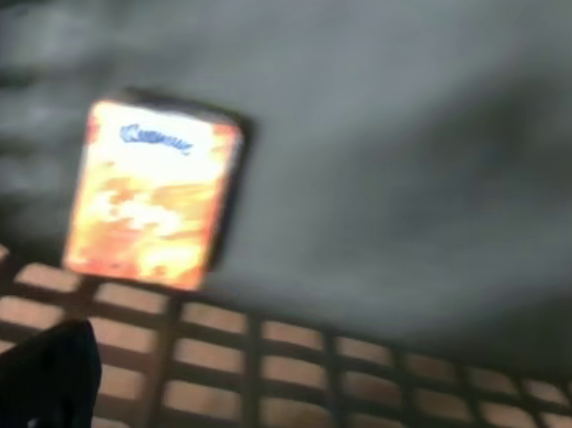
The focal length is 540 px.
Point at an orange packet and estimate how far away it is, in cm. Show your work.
Pixel: (164, 145)
Edges: (80, 178), (225, 204)
Span in the image = sqrt((225 - 80)^2 + (204 - 178)^2) = 147 px
Actual span ≈ 5.6 cm
Distance = focal length * actual span / span in the image = 540 * 5.6 / 147 = 20.6 cm
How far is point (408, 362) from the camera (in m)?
0.26
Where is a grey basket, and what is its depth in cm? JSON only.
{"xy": [244, 380], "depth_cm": 21.0}
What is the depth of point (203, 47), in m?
0.23
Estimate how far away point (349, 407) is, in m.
0.22
